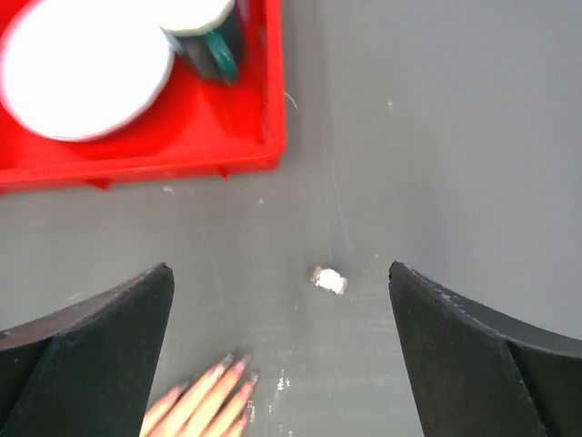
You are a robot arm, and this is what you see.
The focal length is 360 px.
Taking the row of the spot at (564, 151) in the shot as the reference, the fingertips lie below it.
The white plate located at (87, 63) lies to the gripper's left.
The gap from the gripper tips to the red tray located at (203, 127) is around 0.33m.
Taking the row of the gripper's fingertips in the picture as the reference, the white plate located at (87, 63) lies above it.
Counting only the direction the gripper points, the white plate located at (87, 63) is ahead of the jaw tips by 0.36m.
